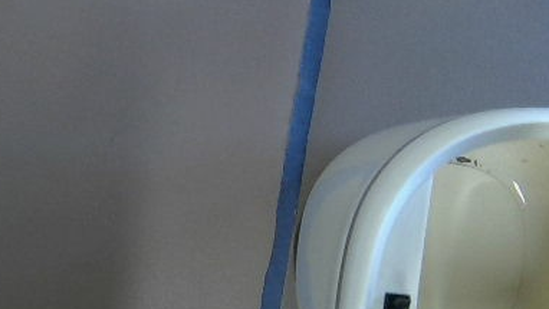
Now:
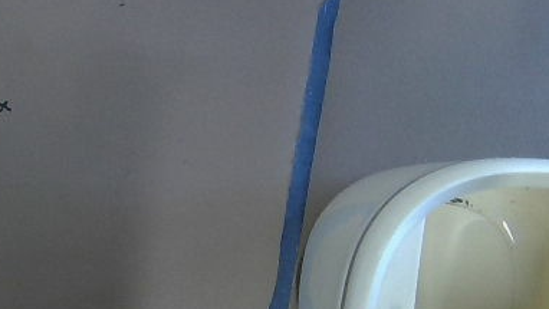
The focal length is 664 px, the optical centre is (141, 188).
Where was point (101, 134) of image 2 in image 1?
[86, 94]
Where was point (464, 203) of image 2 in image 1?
[473, 163]
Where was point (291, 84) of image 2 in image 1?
[287, 37]
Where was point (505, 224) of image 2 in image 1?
[516, 185]
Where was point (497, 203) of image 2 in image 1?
[508, 162]
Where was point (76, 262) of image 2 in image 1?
[62, 230]
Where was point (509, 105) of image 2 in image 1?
[521, 58]
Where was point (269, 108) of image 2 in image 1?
[264, 64]
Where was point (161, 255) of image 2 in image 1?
[151, 222]
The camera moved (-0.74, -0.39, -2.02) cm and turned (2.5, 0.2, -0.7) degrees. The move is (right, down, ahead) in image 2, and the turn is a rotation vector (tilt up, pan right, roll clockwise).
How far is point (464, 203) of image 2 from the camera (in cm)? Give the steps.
Match in image 1: (473, 163)
Lens distortion: small
With the camera's turn undone = (473, 163) rotated by (-2.5, -0.2, 0.7) degrees = (470, 196)
Disparity in y = 196 - 203 = -7 px, too small to triangulate
Depth: about 34.4 cm
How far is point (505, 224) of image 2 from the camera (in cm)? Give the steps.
Match in image 1: (516, 185)
Lens distortion: small
With the camera's turn undone = (516, 185) rotated by (-2.5, -0.2, 0.7) degrees = (513, 219)
Disparity in x = 513 - 505 = 8 px, too small to triangulate
Depth: about 34.3 cm
